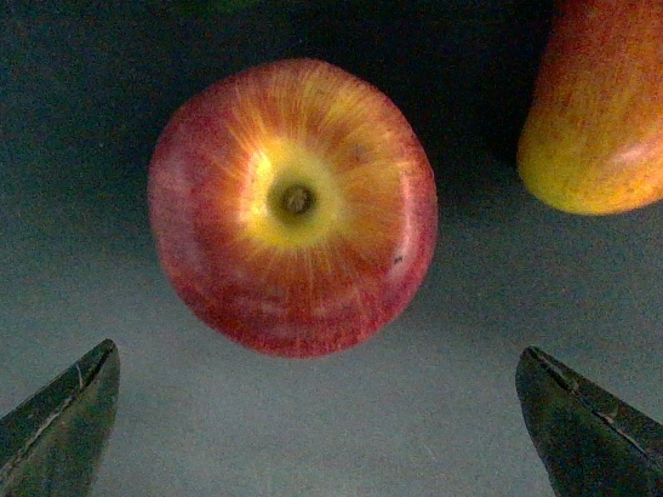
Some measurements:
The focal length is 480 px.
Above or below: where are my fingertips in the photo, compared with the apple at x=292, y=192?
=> The fingertips appear below the apple at x=292, y=192 in the photo.
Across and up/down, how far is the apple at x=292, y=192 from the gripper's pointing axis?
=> Move 0.2 inches left and 1.0 inches up.
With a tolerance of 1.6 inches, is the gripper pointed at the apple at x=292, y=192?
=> Yes.
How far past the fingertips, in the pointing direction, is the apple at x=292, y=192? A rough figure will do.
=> ~1 inch.
